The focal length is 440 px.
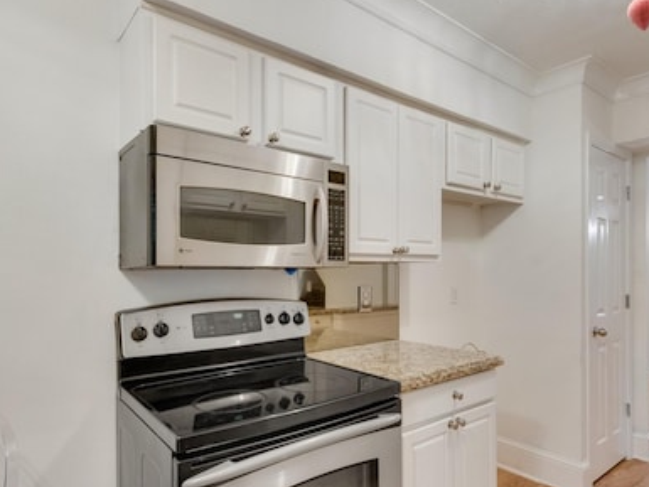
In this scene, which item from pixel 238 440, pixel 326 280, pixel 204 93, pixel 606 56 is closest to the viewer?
pixel 238 440

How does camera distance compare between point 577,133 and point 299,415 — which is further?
point 577,133

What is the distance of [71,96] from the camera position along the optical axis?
1.56 m

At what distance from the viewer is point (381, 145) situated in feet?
6.52

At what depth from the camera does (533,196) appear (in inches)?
109

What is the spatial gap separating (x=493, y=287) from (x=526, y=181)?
2.39ft

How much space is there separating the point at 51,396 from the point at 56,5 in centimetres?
131

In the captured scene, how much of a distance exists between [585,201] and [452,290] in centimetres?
94

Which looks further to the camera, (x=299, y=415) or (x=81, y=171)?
(x=81, y=171)

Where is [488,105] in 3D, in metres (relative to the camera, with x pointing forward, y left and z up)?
(2.48, -0.92, 0.77)

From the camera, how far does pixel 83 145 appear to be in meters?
1.57

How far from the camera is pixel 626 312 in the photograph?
9.76ft

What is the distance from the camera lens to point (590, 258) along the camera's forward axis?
2.59 m

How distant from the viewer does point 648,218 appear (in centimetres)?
307

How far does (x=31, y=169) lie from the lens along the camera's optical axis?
1.47 metres

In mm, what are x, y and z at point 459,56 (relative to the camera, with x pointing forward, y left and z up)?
(2303, -700, 959)

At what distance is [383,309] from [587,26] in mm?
1739

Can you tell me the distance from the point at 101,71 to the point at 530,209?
8.02 feet

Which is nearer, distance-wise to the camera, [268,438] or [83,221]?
[268,438]

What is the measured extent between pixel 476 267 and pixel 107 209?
233cm

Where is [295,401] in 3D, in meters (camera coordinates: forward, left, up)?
(1.31, 0.09, -0.49)

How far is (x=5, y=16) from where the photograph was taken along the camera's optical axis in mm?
1455

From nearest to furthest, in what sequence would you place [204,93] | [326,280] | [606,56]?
[204,93] → [326,280] → [606,56]
